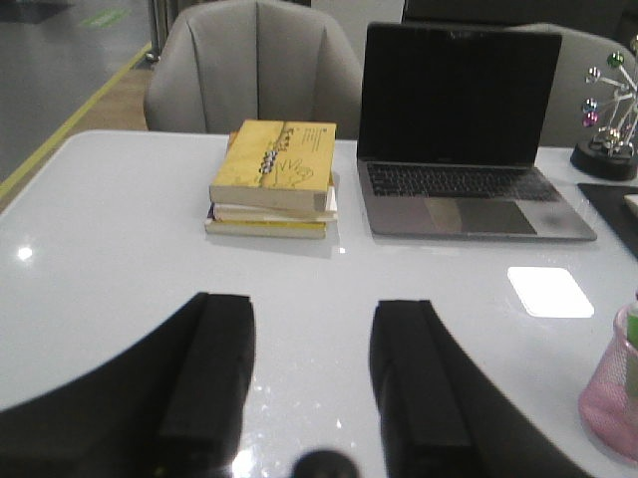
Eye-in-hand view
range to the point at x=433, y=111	77.9 cm
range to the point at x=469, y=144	80.5 cm
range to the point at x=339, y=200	71.1 cm
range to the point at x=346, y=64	105.9 cm
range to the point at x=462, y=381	8.5 cm
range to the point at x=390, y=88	76.1 cm
